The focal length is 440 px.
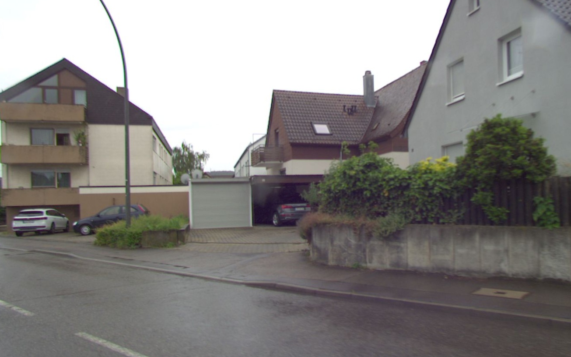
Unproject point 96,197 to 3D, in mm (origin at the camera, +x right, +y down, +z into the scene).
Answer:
(-10570, 1096, 25688)

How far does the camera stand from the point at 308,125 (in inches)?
1087

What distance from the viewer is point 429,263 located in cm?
825

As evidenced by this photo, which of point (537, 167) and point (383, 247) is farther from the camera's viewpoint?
point (383, 247)

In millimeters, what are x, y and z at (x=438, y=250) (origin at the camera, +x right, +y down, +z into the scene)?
(2941, 1331, 8073)

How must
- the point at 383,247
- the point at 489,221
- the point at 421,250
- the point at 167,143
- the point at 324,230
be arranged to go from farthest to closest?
the point at 167,143
the point at 324,230
the point at 383,247
the point at 421,250
the point at 489,221

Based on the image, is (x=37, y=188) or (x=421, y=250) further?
(x=37, y=188)

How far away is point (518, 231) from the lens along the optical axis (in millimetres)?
7110

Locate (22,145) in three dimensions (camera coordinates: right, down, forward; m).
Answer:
(-16.76, -2.00, 29.83)

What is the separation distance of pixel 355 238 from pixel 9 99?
29884mm

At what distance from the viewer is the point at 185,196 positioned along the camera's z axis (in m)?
26.6

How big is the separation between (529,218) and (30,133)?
3215 centimetres

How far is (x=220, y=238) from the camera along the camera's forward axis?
16.7 meters

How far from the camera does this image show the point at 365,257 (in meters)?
9.22

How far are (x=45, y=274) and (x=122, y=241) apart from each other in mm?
5402

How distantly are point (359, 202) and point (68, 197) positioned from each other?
25671mm

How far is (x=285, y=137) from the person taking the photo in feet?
90.6

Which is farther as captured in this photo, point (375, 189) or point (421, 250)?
point (375, 189)

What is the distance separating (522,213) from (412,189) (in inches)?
81.5

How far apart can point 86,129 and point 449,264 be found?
29272 millimetres

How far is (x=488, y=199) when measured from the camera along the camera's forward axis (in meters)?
7.51

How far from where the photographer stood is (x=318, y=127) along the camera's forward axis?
29.9 meters

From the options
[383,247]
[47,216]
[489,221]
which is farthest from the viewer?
[47,216]
